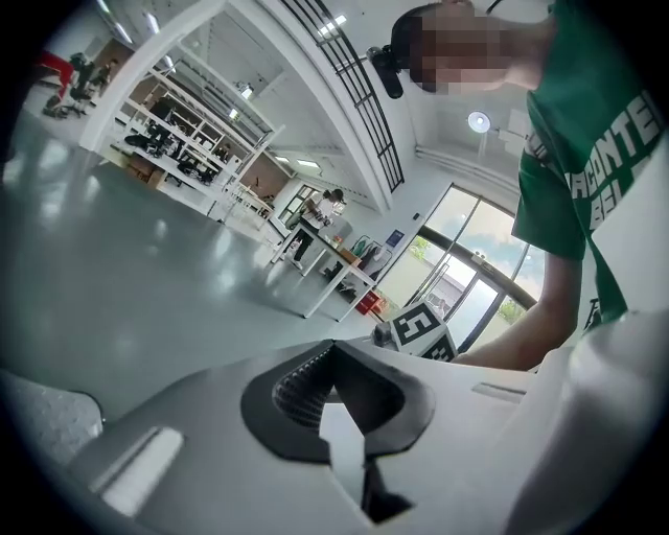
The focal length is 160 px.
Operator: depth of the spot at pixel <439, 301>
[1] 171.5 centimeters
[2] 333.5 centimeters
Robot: 2
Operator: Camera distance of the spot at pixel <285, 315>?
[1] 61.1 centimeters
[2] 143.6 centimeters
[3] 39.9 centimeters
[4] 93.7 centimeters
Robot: 2
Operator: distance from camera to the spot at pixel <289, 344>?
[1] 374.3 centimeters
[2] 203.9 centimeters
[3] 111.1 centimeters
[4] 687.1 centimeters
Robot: 3
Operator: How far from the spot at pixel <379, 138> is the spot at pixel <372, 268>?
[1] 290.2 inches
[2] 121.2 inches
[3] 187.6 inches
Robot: 2
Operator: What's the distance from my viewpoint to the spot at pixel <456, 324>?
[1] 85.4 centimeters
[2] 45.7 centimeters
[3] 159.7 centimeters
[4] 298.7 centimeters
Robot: 4
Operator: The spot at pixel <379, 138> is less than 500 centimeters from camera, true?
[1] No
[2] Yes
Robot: 2
